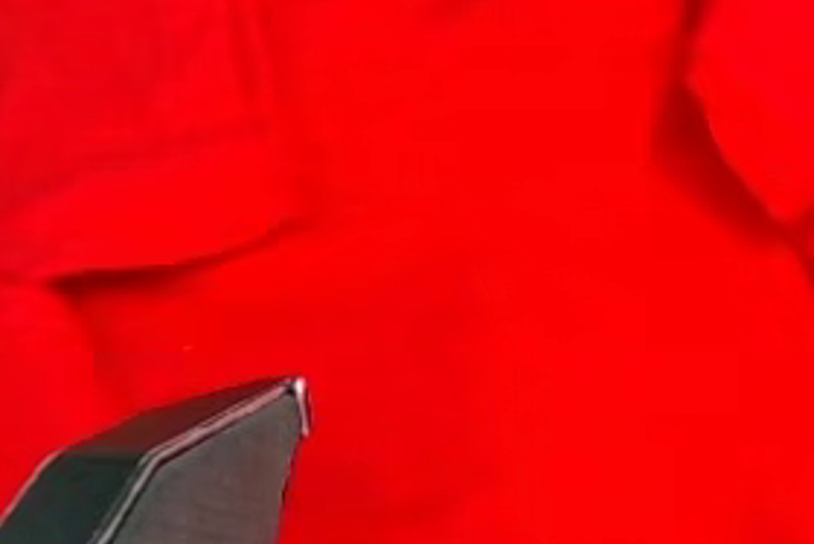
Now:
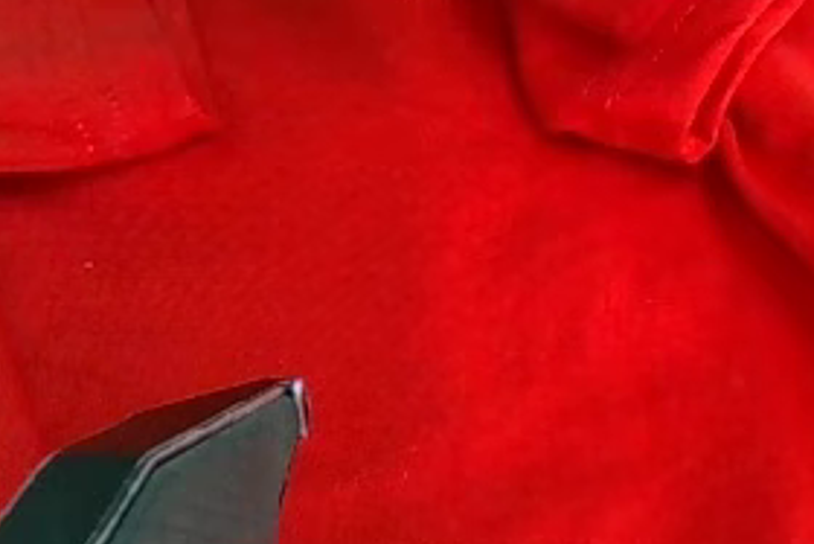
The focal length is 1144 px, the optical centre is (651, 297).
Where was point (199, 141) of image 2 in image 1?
[287, 231]
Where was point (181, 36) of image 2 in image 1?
[273, 137]
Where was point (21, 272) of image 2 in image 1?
[136, 352]
